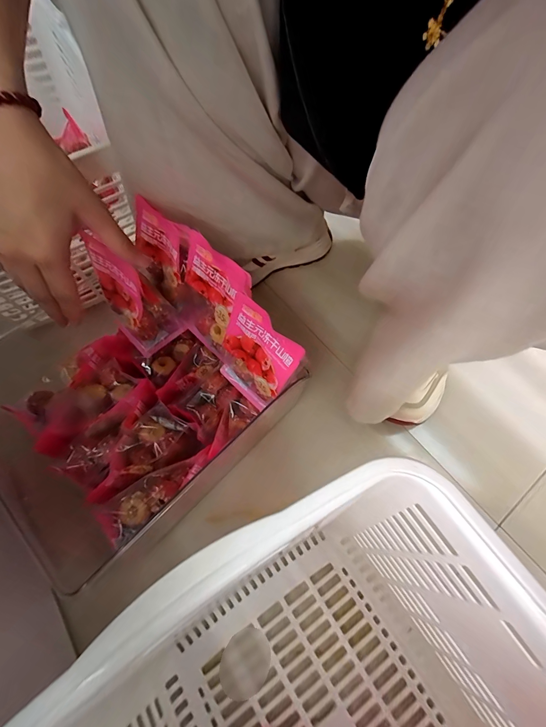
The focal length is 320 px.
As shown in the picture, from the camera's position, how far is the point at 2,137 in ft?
0.644

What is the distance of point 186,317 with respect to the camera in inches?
15.85

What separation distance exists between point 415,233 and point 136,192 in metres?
0.291

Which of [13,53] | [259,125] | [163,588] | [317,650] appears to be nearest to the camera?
[163,588]

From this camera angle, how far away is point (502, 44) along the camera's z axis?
0.307 feet

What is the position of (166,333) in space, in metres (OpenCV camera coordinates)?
(-0.132, -0.038, 0.400)

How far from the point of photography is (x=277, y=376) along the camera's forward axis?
0.957 feet

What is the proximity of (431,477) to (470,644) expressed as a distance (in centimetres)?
17.5

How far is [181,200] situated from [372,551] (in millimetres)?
410

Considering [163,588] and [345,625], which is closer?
[163,588]

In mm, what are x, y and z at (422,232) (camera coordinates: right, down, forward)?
(67, -59, 145)

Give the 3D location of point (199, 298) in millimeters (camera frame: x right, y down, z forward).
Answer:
(-93, -82, 411)

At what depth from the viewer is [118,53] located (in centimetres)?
21.2

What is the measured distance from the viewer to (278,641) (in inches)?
13.30

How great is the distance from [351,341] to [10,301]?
1.583 feet

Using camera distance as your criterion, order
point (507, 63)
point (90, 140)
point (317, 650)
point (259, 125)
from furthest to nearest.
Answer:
1. point (90, 140)
2. point (317, 650)
3. point (259, 125)
4. point (507, 63)

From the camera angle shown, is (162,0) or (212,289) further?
(212,289)

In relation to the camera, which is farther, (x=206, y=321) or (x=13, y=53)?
(x=206, y=321)

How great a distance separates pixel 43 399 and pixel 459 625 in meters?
0.468

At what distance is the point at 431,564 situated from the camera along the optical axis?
241 mm

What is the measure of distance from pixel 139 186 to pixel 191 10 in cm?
16.1

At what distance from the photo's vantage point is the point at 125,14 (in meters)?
0.185

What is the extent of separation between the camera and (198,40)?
19.8cm
